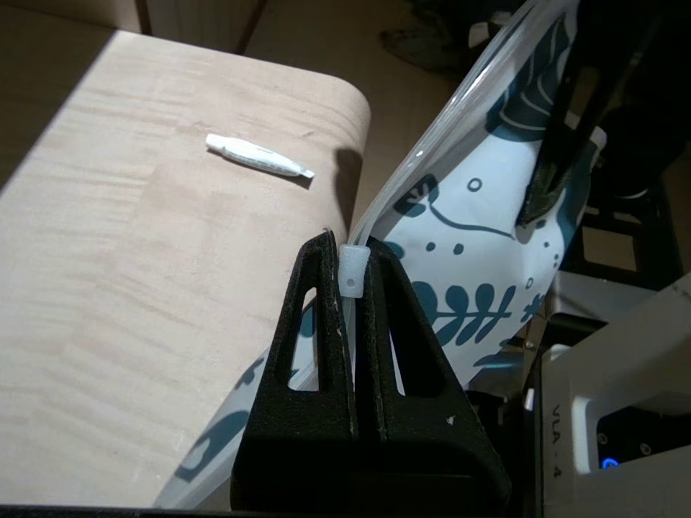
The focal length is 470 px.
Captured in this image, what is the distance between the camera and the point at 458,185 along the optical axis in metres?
0.132

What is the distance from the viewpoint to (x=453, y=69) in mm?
1653

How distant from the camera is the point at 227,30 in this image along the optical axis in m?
1.345

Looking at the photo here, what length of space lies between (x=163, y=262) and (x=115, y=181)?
2.72 inches

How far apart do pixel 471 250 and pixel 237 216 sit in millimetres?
183

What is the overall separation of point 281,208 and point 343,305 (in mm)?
201

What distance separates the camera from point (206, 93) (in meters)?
0.340

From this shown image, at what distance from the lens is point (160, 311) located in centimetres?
24.7

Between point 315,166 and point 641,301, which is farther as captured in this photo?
point 641,301

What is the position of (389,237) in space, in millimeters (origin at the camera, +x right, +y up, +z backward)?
(12, 6, -128)

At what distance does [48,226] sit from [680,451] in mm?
391

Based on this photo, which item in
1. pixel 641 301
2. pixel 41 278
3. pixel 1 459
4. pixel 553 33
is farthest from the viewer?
pixel 641 301

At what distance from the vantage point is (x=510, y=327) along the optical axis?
16.5cm

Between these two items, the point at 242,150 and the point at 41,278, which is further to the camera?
the point at 242,150

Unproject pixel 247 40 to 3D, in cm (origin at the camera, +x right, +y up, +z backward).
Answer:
(-32.9, 73.5, -155.7)

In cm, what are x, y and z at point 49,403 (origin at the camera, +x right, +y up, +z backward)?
(-14.3, -7.0, -21.2)

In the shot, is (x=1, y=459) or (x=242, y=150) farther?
(x=242, y=150)

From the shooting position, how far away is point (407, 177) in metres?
0.125

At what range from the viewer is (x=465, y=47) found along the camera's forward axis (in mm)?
1664

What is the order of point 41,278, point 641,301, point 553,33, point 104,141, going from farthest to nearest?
point 641,301 → point 104,141 → point 41,278 → point 553,33

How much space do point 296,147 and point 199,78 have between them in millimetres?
98

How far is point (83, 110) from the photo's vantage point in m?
0.312
